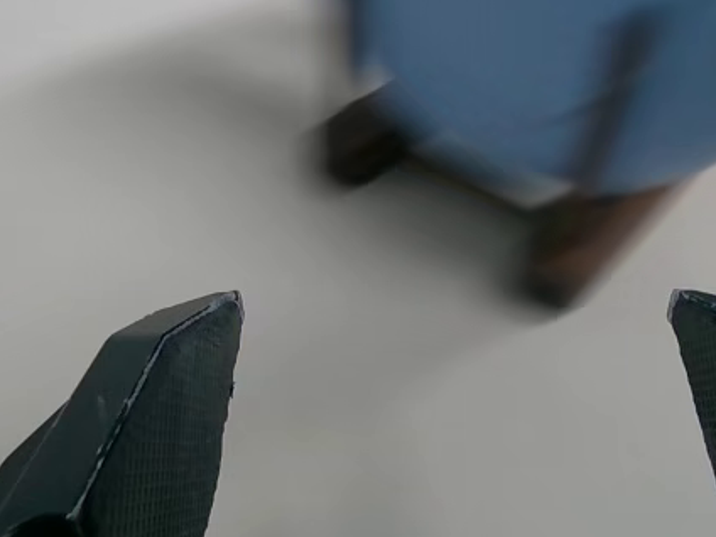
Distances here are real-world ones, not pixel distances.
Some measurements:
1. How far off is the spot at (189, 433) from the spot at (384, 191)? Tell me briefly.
I get 193 mm.
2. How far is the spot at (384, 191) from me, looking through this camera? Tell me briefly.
It's about 264 mm away.
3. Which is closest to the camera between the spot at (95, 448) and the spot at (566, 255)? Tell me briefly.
It looks like the spot at (95, 448) is nearer.
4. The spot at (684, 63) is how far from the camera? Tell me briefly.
About 154 mm from the camera.
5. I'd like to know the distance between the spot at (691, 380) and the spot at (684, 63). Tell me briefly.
It comes to 93 mm.
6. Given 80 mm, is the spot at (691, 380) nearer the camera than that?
No
